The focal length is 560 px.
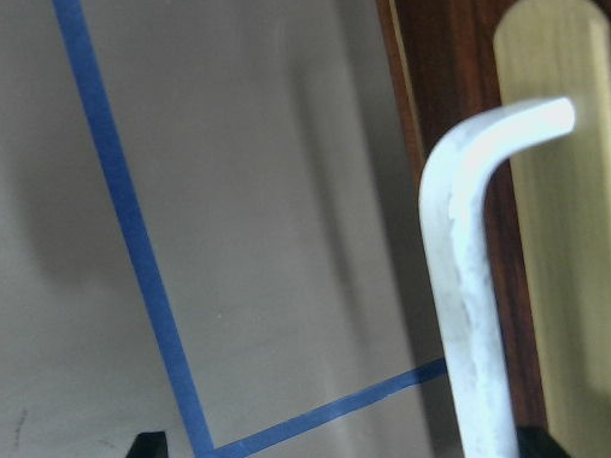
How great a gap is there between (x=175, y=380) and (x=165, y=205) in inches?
3.39

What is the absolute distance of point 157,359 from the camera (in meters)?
0.27

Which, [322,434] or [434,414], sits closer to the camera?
[322,434]

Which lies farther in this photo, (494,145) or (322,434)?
(322,434)

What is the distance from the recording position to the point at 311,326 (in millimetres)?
294

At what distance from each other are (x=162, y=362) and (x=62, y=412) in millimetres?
50

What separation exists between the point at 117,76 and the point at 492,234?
0.17 meters

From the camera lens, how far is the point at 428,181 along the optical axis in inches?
5.34

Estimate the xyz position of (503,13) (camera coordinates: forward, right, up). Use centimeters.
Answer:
(15.0, 5.2, 5.7)

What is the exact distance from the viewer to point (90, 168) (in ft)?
0.79

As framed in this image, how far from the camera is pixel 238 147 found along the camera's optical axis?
263 mm

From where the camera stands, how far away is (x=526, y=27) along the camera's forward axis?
0.471 feet

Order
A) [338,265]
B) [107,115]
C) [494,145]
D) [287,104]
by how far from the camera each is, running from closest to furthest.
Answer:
[494,145]
[107,115]
[287,104]
[338,265]

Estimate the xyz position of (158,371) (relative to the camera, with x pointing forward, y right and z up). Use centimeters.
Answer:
(26.9, -7.1, -6.9)

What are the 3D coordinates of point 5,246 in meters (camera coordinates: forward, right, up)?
(0.235, -0.126, -0.007)

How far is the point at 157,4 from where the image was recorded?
9.38 inches

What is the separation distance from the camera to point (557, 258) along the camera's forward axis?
15.3cm

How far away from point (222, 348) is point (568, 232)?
0.593ft

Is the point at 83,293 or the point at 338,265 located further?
the point at 338,265

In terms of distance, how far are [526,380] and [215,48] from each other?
0.601 feet

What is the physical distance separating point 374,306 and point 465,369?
0.564 ft

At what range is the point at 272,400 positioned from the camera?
294 millimetres

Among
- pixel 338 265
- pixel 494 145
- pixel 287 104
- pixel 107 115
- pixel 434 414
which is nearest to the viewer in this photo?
pixel 494 145
